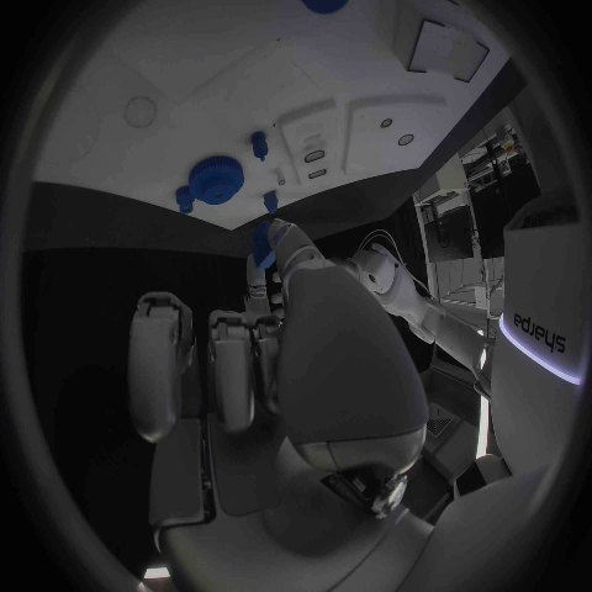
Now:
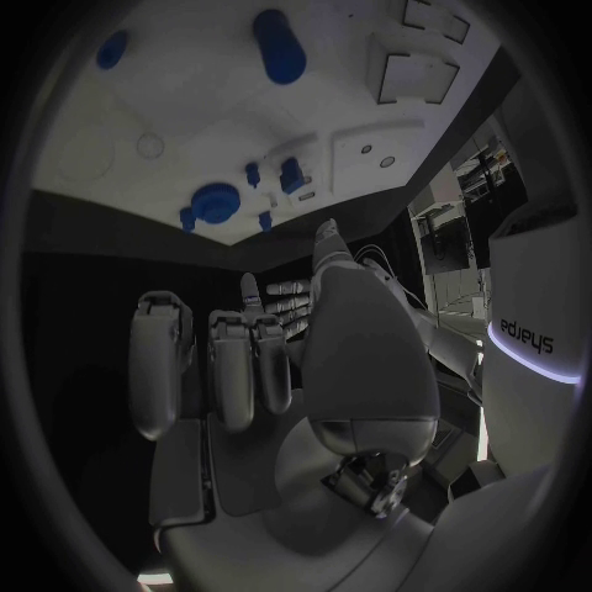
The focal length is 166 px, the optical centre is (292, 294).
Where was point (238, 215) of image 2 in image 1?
[241, 194]
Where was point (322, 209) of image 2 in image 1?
[333, 189]
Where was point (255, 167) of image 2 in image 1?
[263, 137]
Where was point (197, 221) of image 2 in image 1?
[196, 202]
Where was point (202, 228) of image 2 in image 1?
[201, 210]
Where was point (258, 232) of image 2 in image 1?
[263, 214]
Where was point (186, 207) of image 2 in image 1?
[183, 186]
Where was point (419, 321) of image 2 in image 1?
[426, 310]
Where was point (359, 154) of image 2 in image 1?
[378, 128]
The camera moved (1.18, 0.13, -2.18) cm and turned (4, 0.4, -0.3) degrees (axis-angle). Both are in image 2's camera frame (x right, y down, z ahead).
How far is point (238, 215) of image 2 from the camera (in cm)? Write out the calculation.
Same point in image 1: (241, 194)
Lens distortion: too large to triangulate
Depth by eye ≈ 24.1 cm
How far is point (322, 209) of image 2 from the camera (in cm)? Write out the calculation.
Same point in image 1: (333, 189)
Lens distortion: too large to triangulate
Depth by eye ≈ 30.5 cm
